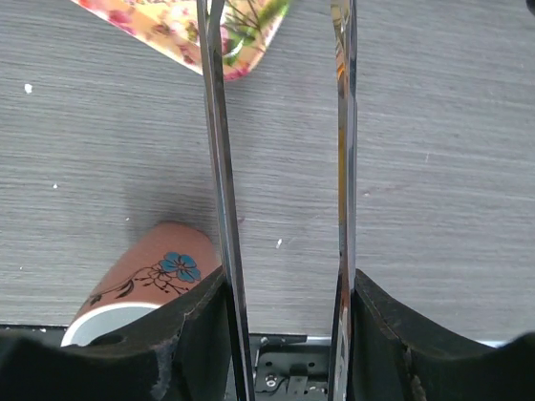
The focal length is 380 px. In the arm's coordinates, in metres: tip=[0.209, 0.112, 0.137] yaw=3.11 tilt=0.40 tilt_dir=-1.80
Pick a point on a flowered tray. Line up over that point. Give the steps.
Flowered tray: at (163, 24)
Going straight down, the gripper lands at: (279, 170)
Error right in the image ≈ -0.064 m
Error up in the image ≈ 0.090 m
Image right, in the arm's axes = (cos(yaw), sin(yaw)) = (cos(3.11), sin(3.11)) = (-1.000, 0.032)
Image up, in the arm's axes = (-sin(yaw), cos(yaw)) = (-0.032, -1.000)
Move = error right × image right + error up × image up = -0.064 × (-1.000, 0.032) + 0.090 × (-0.032, -1.000) = (0.061, -0.092) m
Target = tip + move = (0.209, 0.112) + (0.061, -0.092) = (0.270, 0.020) m
Distance to move = √(0.061² + (-0.092)²) = 0.110 m
Lined up before moving (within 0.02 m)? 0.110 ≥ 0.02, so no
